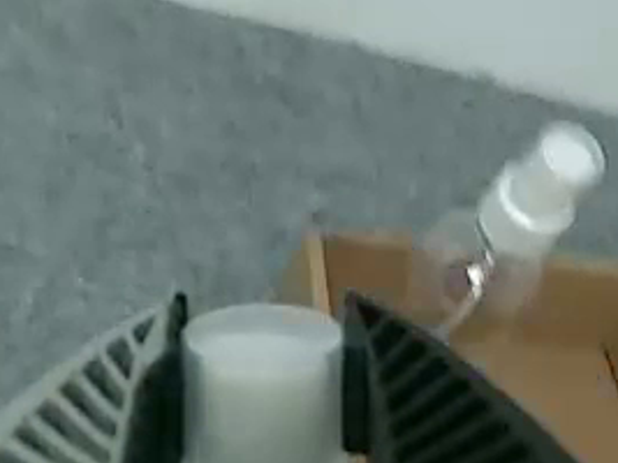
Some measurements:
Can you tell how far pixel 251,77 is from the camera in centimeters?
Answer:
about 51.2 cm
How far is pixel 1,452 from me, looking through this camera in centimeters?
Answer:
about 10.2 cm
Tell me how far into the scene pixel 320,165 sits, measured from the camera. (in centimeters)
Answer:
about 49.0 cm
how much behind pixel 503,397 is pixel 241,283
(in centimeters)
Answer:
about 32.1 cm
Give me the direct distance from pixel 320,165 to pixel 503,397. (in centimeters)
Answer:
about 38.3 cm
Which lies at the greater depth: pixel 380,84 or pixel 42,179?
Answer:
pixel 380,84
